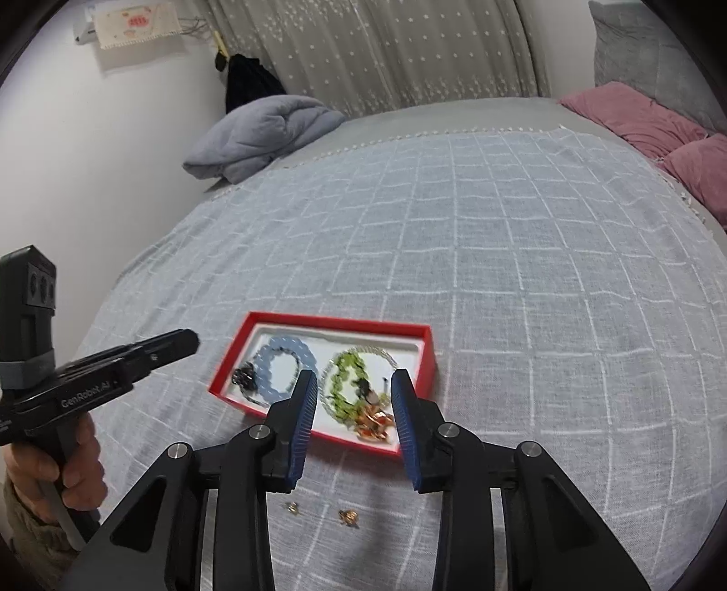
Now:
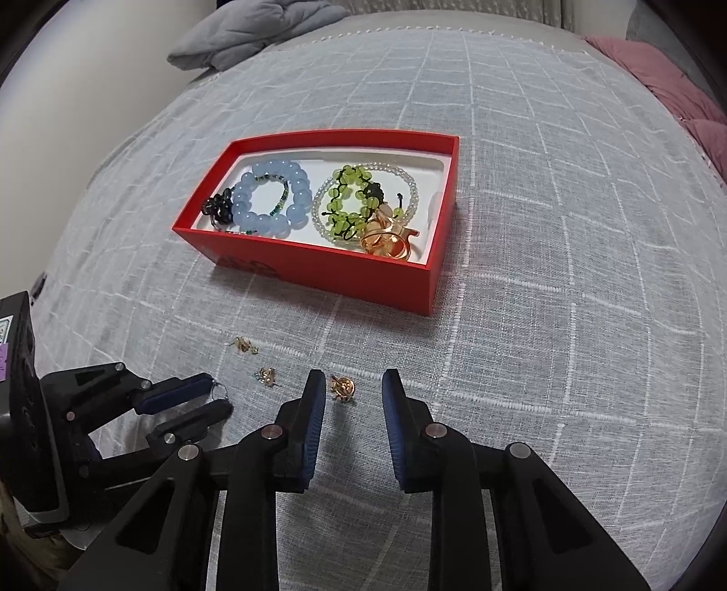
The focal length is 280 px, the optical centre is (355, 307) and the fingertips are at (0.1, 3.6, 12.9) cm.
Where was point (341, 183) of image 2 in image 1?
[340, 369]
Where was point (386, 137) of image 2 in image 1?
[374, 326]
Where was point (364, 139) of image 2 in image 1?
[356, 326]
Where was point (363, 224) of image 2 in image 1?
[356, 411]
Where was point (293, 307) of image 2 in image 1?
[310, 458]
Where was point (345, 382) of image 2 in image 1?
[350, 513]
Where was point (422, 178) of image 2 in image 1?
[402, 360]
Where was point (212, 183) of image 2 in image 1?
[237, 351]
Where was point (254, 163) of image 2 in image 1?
[270, 335]
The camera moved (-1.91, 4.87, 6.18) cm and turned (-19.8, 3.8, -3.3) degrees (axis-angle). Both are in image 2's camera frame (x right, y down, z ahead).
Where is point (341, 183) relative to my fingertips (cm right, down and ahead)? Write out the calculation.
Same point in image 1: (340, 369)
Lens distortion: too large to triangulate
Depth ≈ 16.6 cm
Right of the camera ≈ -0.9 cm
Down from the camera ≈ -7.9 cm
From the fingertips = (right, down, depth) − fingertips = (-0.9, -7.9, 16.6) − (0.1, 3.6, 12.9) = (-1.0, -11.5, 3.7) cm
Would the fingertips close on that exact spot? no
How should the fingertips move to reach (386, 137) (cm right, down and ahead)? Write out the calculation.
Same point in image 1: (374, 326)
Lens distortion: too large to triangulate
Depth ≈ 15.7 cm
Right of the camera ≈ 2.0 cm
Down from the camera ≈ -11.1 cm
From the fingertips = (right, down, depth) − fingertips = (2.0, -11.1, 15.7) − (0.1, 3.6, 12.9) = (1.9, -14.7, 2.8) cm
Would the fingertips close on that exact spot? no
